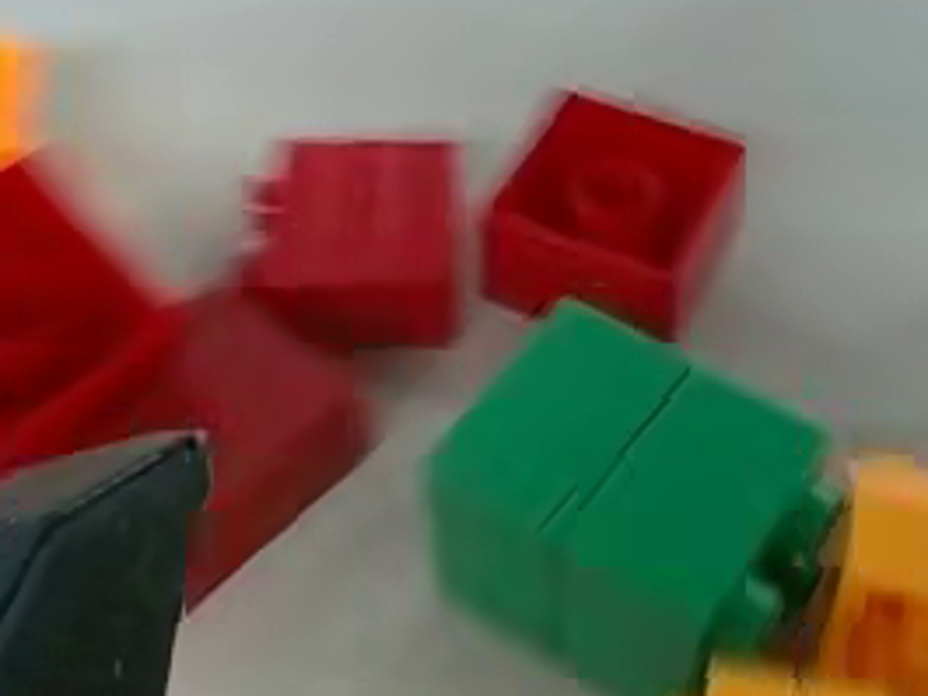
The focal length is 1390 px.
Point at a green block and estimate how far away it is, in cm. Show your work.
Location: (621, 491)
Endpoints: (575, 669), (810, 420)
Apparent size = sqrt((810 - 575)^2 + (669 - 420)^2) = 342 px
Real size ≈ 4.2 cm
Depth = focal length * real size / apparent size = 1390 * 4.2 / 342 = 17.1 cm
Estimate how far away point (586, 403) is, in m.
0.17
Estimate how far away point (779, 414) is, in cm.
16.2
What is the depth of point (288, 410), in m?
0.18
